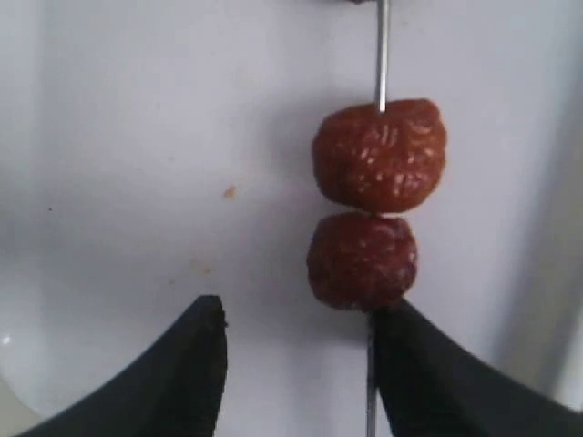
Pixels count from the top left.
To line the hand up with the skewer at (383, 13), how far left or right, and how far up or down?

right 21 millimetres / up 78 millimetres

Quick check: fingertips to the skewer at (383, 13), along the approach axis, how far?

about 15 millimetres

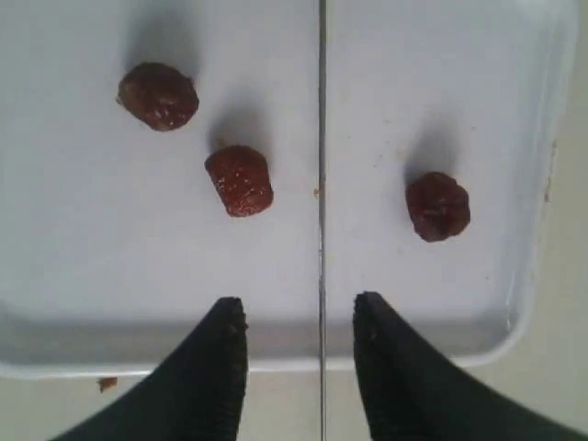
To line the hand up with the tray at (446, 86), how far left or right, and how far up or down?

right 70 millimetres / up 50 millimetres

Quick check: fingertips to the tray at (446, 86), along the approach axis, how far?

about 113 millimetres

